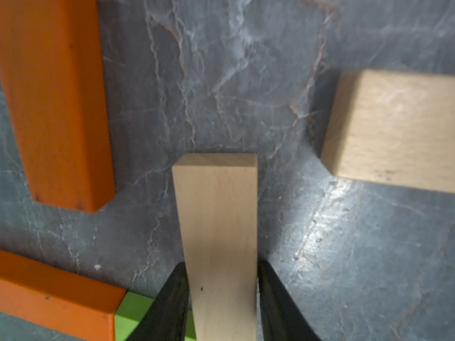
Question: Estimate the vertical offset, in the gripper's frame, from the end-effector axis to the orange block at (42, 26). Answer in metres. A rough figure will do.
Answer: Shift 0.10 m up.

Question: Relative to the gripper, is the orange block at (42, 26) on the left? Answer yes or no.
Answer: yes

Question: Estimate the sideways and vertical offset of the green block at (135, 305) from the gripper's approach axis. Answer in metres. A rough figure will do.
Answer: It's 0.05 m left and 0.03 m down.

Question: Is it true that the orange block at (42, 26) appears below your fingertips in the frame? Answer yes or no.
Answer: No.

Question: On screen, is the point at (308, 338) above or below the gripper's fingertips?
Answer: In the picture, the point at (308, 338) is below the gripper's fingertips.

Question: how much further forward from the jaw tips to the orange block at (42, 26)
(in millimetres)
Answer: 8 mm from the fingertips.

